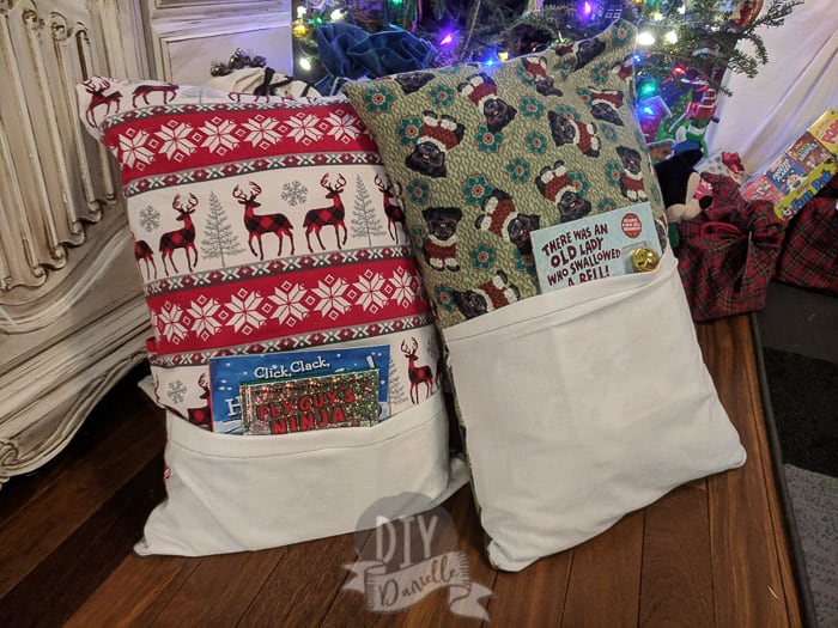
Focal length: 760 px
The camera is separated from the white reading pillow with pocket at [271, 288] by 99.9 cm.
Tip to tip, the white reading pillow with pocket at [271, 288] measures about 61.3 cm.
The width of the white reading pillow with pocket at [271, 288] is 36.9 cm.
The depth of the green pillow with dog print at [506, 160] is 101.5 cm.
